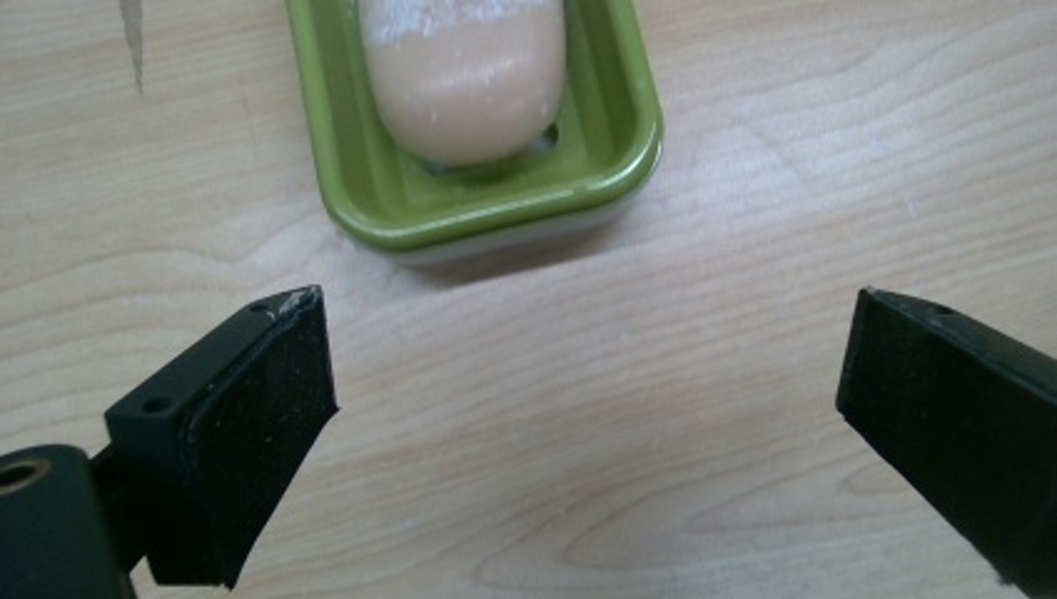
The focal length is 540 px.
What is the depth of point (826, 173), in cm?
17.2
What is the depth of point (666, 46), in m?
0.178
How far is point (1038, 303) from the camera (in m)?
0.166
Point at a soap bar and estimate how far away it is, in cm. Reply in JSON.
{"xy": [464, 56], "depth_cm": 13.9}
